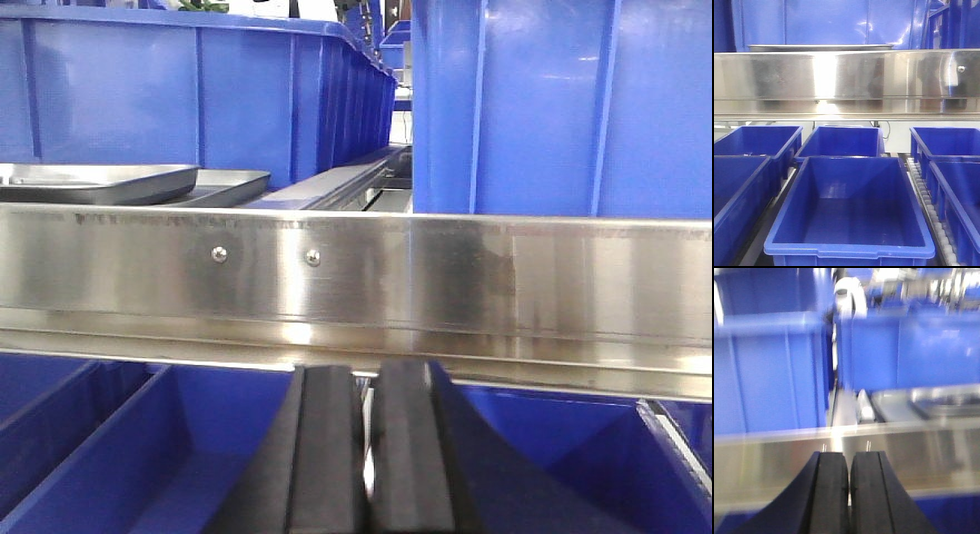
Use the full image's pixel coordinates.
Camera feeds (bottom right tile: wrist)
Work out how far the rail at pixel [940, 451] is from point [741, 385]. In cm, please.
27.4 cm
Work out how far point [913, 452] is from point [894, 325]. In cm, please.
30.5 cm
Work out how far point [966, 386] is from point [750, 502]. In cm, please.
48.3 cm
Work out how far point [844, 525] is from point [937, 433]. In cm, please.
30.6 cm
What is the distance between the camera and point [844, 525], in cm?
7.5 cm
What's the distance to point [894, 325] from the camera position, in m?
0.568 m
